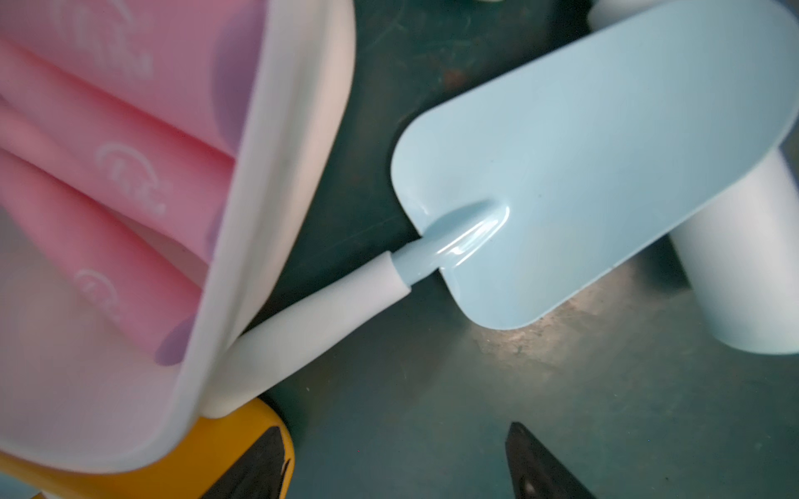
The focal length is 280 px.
Operator: Lining up with the blue shovel at [583, 172] — what's the left/right and up/down move for the gripper?
[1] right by 58 mm / down by 73 mm
[2] left by 58 mm / up by 73 mm
[3] left by 58 mm / down by 73 mm
[4] right by 58 mm / up by 73 mm
Robot: 4
Operator: How far forward, along the gripper's axis, is the blue shovel at [583, 172] from the tips of the jaws?
[1] 52 mm
[2] 26 mm
[3] 104 mm
Robot: 2
